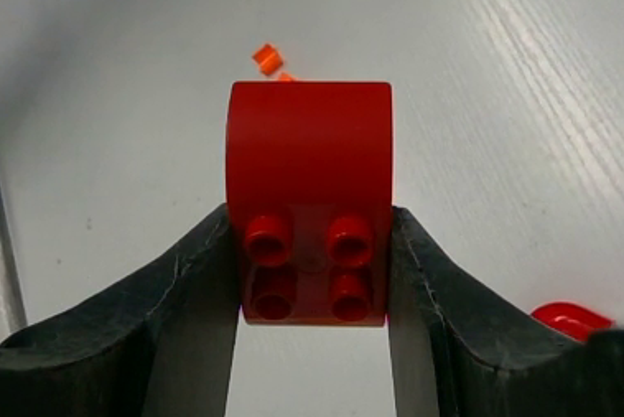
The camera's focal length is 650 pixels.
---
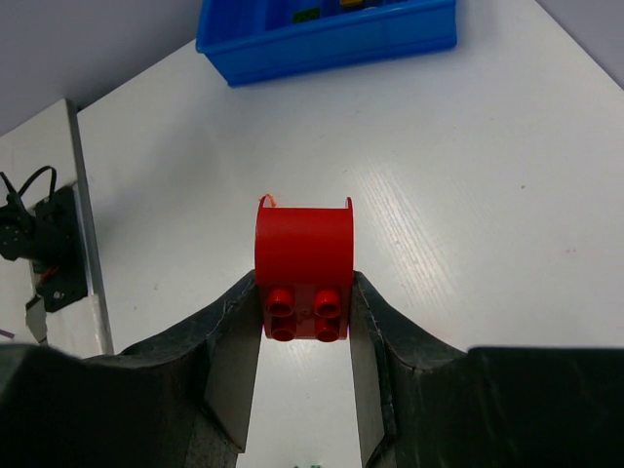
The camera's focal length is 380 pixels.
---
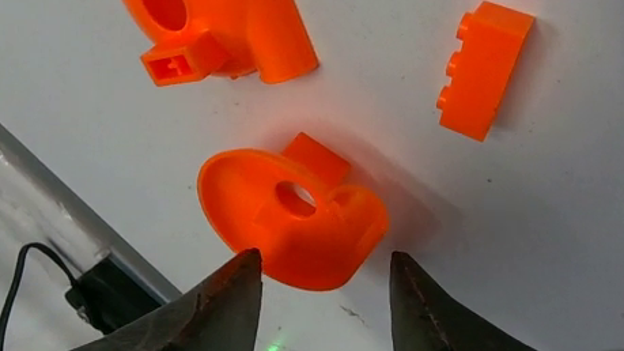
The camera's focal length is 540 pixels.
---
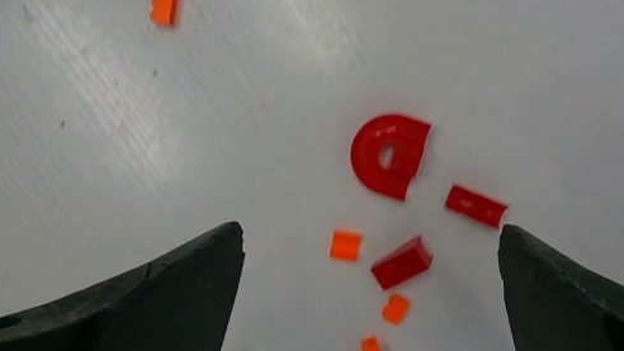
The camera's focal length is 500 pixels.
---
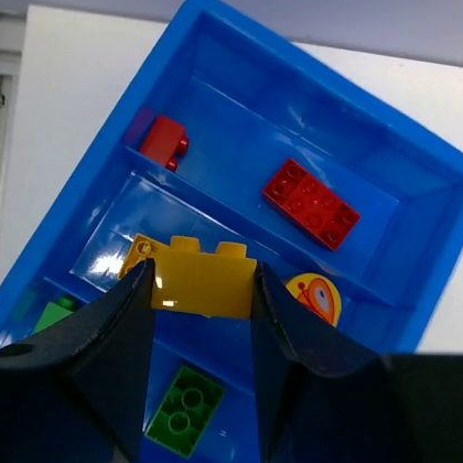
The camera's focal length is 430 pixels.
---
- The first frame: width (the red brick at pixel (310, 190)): 3.1 centimetres
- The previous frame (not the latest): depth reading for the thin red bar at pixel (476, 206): 29.3 centimetres
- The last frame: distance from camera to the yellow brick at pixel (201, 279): 13.2 centimetres
